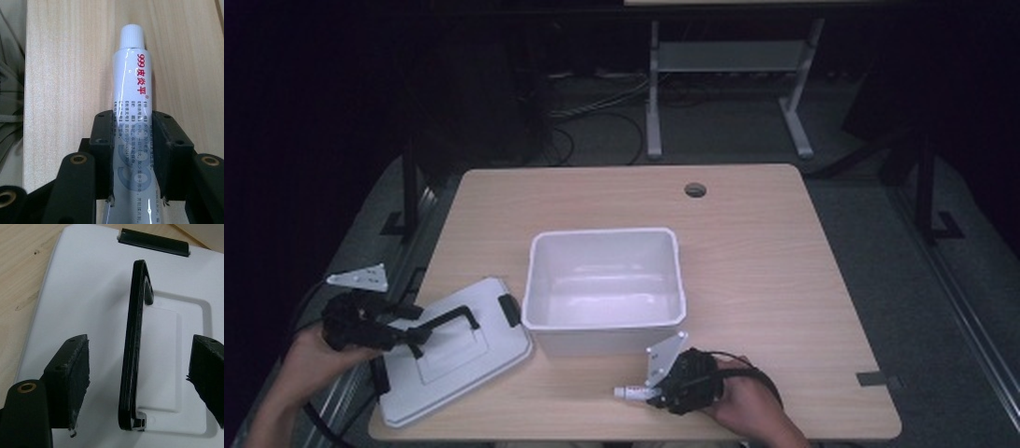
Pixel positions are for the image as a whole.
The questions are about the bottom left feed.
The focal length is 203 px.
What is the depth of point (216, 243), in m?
0.222
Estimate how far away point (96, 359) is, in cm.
15.1
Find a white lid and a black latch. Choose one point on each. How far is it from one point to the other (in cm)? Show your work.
White lid: at (84, 294), depth ≈ 16.7 cm
Black latch: at (153, 241), depth ≈ 19.3 cm
Difference in the image plane ≈ 8.3 cm
Depth difference = 19.3 − 16.7 = 2.6 cm
Straight-line distance = √(difference in the image plane² + depth difference²) = √(8.3² + 2.6²) = 8.7 cm
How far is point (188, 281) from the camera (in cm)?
18.6
